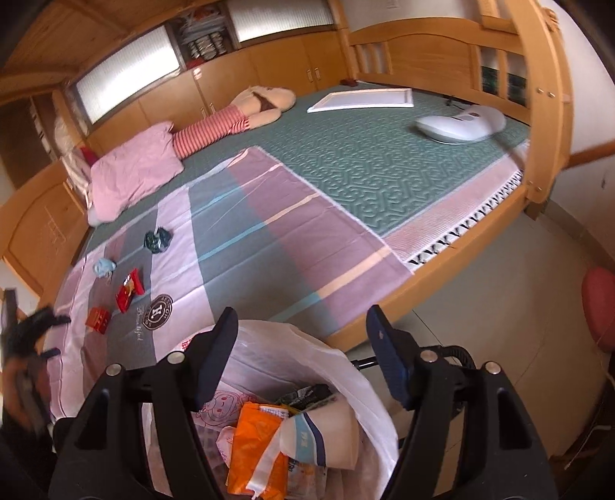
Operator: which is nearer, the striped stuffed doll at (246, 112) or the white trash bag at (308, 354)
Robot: the white trash bag
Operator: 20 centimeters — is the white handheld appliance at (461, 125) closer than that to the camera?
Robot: no
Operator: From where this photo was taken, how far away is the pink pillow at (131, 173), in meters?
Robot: 0.820 meters
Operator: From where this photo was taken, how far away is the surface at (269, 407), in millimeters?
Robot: 259 millimeters
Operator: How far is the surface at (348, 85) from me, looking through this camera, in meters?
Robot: 1.333 meters
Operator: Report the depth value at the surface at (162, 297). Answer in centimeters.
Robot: 39.6 centimeters
